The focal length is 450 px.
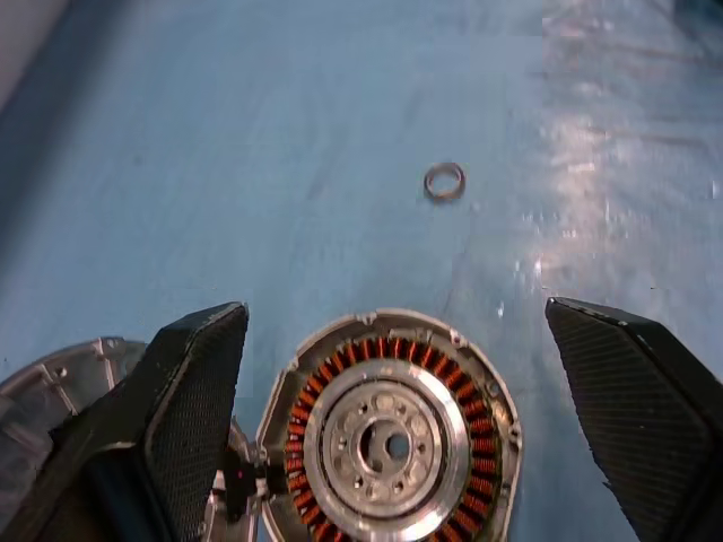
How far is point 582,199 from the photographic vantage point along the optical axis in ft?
0.61

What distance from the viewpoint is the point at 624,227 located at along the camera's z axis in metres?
0.18

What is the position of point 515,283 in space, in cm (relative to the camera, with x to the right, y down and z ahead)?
(6.4, 0.3, 18.7)

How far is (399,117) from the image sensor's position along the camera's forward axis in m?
0.24

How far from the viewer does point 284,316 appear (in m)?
0.23

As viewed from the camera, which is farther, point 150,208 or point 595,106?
point 150,208

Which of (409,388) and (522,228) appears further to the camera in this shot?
(522,228)

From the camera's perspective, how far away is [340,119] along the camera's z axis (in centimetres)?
25.9

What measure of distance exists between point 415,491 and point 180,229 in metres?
0.21

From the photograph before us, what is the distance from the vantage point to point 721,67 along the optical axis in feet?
0.61

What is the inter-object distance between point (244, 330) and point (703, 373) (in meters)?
0.09

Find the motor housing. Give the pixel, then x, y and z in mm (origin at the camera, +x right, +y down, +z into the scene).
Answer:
(389, 434), at (10, 57, 160)

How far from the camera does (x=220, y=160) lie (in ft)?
0.94

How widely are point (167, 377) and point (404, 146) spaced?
19.3cm

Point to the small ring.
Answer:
(444, 180)

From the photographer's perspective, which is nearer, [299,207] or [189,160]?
[299,207]

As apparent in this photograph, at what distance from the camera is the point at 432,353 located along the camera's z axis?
15.9 centimetres

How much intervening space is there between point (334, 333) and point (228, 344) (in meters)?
0.09

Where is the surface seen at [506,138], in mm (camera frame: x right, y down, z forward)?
(69, -66, 210)
